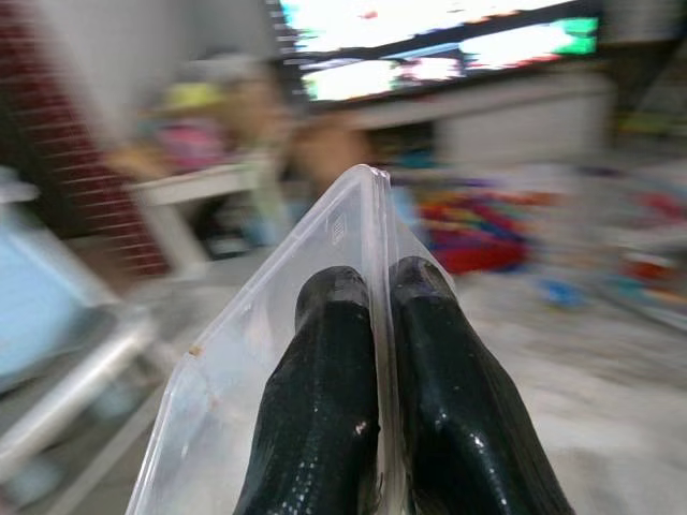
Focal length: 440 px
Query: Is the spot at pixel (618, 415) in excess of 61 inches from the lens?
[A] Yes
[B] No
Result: B
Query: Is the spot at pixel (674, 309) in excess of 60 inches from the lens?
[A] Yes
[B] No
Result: B
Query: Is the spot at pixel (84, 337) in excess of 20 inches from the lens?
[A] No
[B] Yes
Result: B
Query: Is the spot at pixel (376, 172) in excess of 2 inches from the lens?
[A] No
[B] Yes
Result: B
